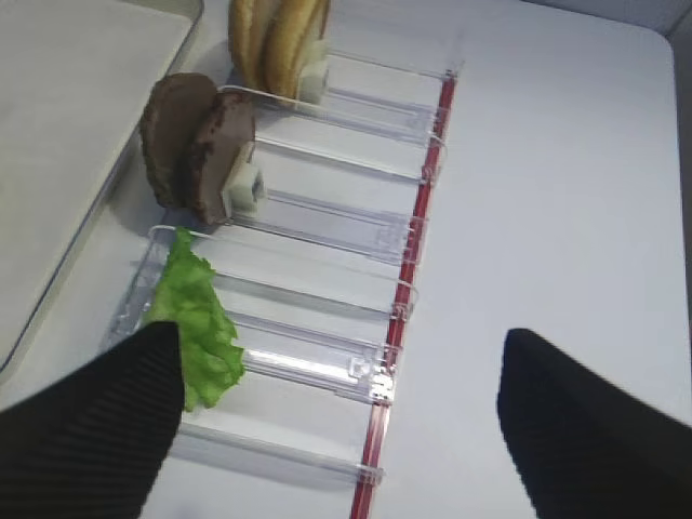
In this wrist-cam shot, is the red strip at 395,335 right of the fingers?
Yes.
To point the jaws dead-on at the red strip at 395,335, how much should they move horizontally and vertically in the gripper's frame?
3.3 cm to the right, 12.4 cm down.
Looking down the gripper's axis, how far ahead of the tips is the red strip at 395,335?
About 20.8 cm.
